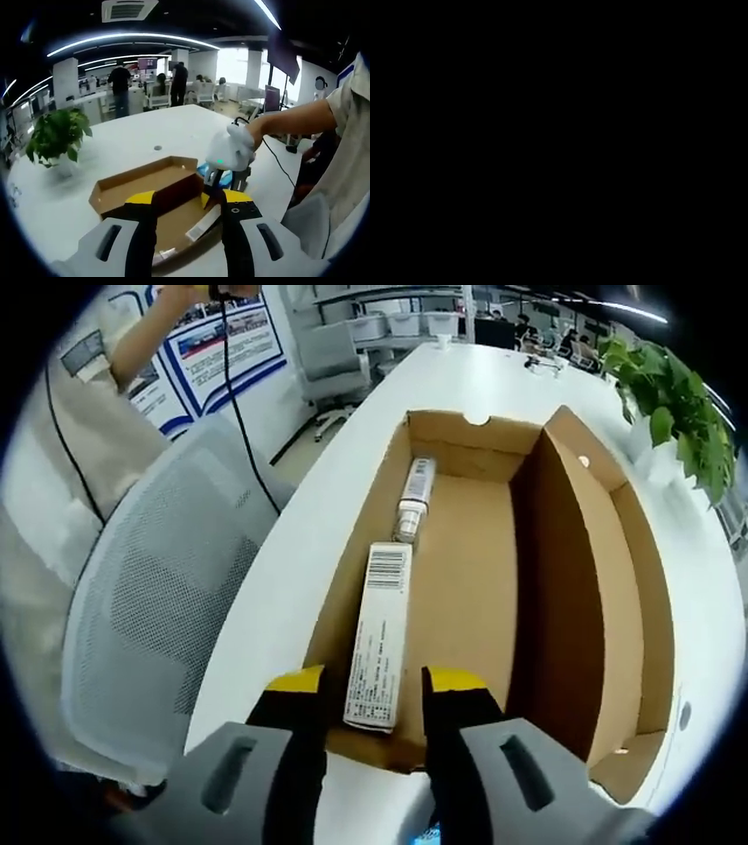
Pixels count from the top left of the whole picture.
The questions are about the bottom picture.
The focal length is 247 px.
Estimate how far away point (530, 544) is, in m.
0.208
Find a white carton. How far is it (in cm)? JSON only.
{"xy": [380, 635], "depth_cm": 13.4}
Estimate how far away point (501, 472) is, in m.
0.251
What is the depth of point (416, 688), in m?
0.168
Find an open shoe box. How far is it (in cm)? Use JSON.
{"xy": [467, 565], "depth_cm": 21.5}
